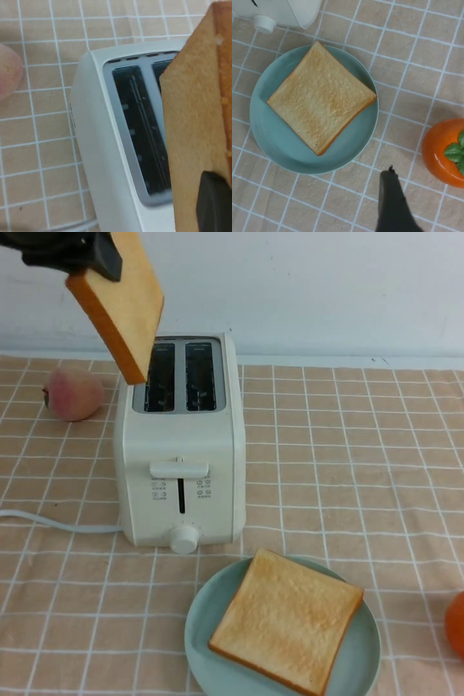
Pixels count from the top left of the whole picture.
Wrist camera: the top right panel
Question: Could you tell me how far apart the persimmon near column 461, row 151 and the plate near column 266, row 135 really are (centimeters)? Return JSON.
Answer: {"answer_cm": 26.1}

Question: Find the depth of the plate near column 266, row 135. Answer in centimeters. Return JSON.
Answer: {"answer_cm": 42.3}

Question: Work out how far the persimmon near column 461, row 151 is from the camera's viewpoint. Answer in centimeters. Return JSON.
Answer: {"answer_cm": 34.4}

